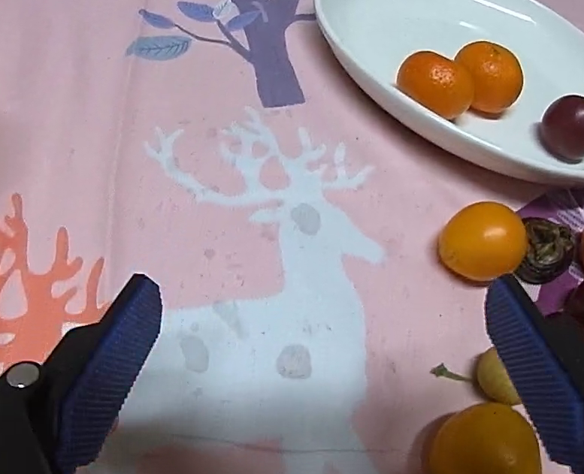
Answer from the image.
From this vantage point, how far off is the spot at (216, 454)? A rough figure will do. 14 centimetres
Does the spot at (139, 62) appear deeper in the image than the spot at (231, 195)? yes
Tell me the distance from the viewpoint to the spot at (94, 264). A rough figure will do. 18 centimetres
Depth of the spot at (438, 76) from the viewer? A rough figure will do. 22 centimetres
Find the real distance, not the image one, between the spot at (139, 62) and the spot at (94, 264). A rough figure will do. 13 centimetres
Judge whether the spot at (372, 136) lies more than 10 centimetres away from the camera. yes
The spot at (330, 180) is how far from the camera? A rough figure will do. 22 centimetres
